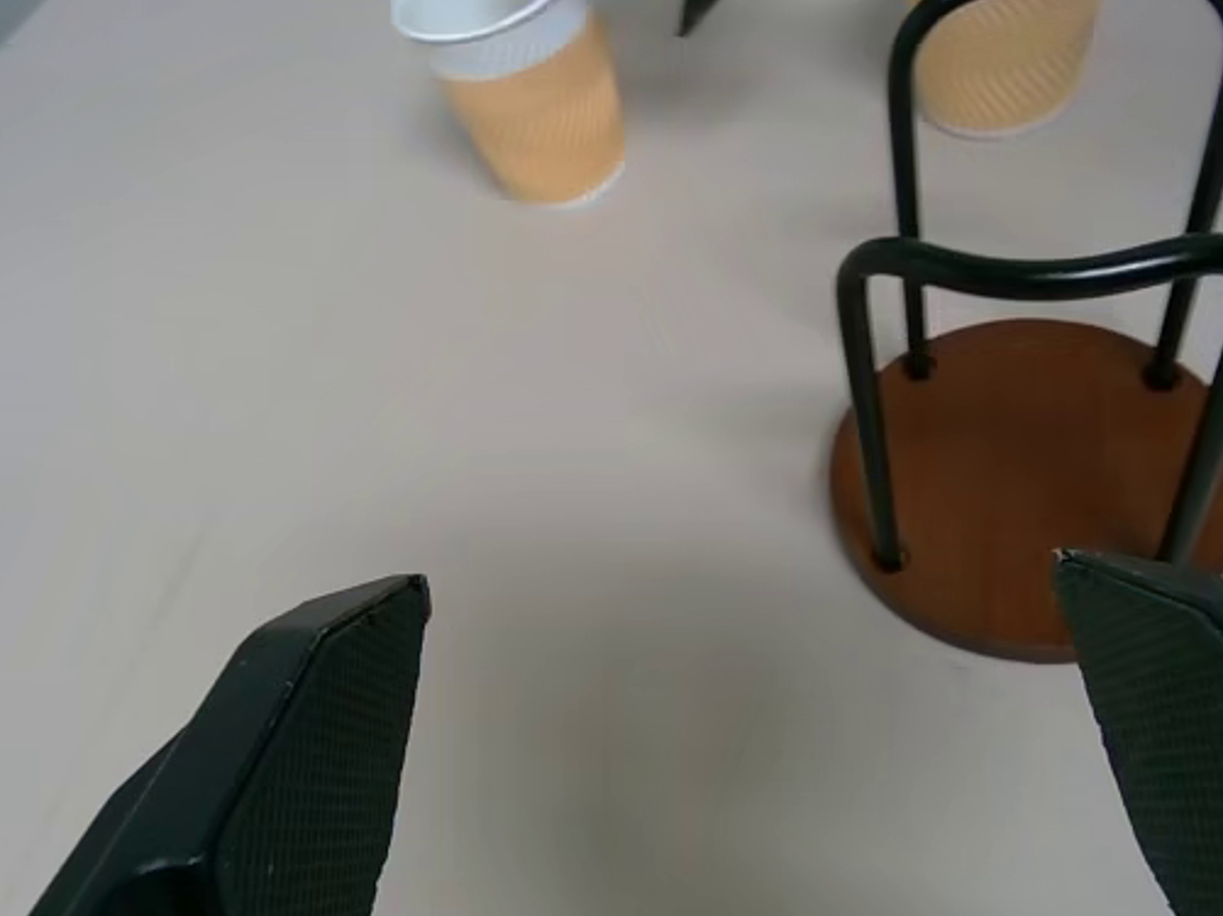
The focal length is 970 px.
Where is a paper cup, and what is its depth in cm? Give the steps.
Position in the image: (540, 81)
Edge pixels: (446, 86), (606, 44)
Size in pixels = sqrt((606 - 446)^2 + (86 - 44)^2) = 165 px
Real size ≈ 5.8 cm
Distance = focal length * real size / size in pixels = 970 * 5.8 / 165 = 34.1 cm
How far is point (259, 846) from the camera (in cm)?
6.5
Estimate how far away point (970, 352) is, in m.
0.27
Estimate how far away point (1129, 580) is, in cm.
9.0
